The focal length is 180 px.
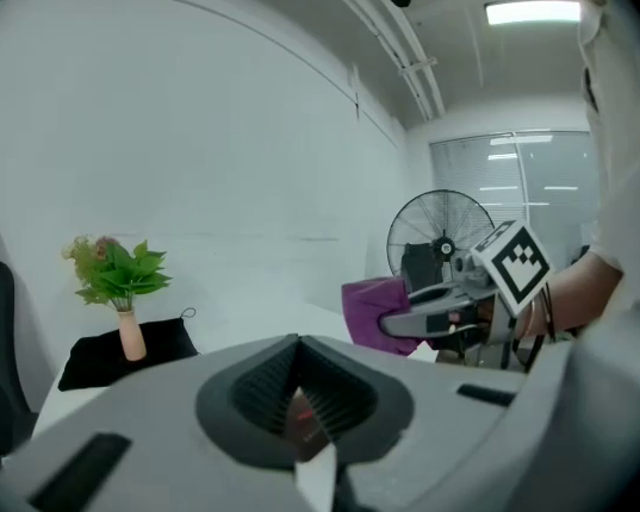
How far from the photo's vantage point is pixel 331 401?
0.076m

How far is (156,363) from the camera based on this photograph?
0.936 feet

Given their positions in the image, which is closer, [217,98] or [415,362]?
[415,362]

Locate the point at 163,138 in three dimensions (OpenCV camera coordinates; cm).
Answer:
(-47.0, -35.8, 36.6)

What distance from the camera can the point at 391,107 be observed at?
170.2 cm

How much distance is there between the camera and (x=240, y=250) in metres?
0.606

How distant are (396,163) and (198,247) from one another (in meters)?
1.920

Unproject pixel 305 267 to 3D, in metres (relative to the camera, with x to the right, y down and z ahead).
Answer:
(-0.067, 0.054, 0.847)

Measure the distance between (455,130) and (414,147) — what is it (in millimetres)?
559

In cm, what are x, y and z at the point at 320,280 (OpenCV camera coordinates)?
(0.1, 12.7, 92.8)

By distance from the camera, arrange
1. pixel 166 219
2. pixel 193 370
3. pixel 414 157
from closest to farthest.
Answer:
pixel 193 370 → pixel 166 219 → pixel 414 157

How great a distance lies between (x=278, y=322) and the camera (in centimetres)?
62.5

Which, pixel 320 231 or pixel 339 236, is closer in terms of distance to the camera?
pixel 320 231

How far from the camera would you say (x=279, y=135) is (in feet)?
2.226

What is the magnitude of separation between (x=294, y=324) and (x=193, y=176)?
0.609 meters

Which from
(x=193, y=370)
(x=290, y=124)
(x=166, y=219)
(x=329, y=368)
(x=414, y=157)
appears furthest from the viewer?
(x=414, y=157)

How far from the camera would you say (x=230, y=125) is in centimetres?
51.8

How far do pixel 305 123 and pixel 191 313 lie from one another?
985 millimetres

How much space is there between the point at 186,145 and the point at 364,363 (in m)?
0.691

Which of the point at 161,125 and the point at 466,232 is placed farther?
the point at 466,232

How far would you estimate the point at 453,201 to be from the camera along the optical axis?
98.9 cm

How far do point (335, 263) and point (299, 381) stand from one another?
0.921m

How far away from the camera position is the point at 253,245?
642 mm
